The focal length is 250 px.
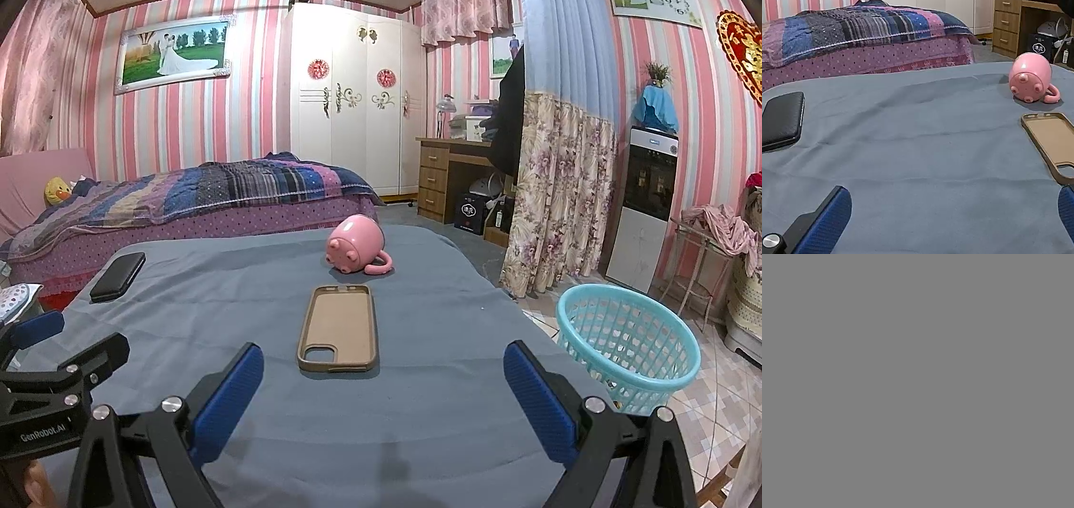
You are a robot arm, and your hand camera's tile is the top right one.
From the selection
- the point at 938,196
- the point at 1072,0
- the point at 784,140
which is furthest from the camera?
the point at 1072,0

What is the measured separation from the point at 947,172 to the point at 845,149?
0.137 meters

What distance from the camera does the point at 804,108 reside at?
42.5 cm

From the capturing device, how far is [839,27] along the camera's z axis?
1.143 meters

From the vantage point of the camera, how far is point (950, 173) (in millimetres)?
276

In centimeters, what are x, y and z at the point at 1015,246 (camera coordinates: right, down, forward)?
(7.9, 10.4, 18.8)

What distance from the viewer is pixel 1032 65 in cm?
39.3

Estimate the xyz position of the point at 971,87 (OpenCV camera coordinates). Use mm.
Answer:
(97, -72, 454)

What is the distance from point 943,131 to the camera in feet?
1.136

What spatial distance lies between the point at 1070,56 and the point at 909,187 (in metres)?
2.164

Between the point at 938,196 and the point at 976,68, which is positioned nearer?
the point at 938,196

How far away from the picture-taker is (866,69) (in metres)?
1.197

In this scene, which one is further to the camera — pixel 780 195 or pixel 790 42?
pixel 790 42

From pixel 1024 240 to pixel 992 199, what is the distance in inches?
2.23

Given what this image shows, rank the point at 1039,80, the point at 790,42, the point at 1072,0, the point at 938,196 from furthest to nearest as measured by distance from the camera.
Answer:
the point at 1072,0
the point at 790,42
the point at 1039,80
the point at 938,196

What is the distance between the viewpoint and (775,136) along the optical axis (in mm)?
333

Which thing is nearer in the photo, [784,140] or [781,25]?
[784,140]

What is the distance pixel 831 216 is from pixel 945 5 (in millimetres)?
2977

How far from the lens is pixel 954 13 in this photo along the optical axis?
2.782 meters

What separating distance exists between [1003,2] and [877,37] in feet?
5.683

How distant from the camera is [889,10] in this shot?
4.662 feet

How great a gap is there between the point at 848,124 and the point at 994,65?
13.79 inches

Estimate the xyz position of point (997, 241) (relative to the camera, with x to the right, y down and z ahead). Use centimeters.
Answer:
(6.6, 10.0, 19.6)
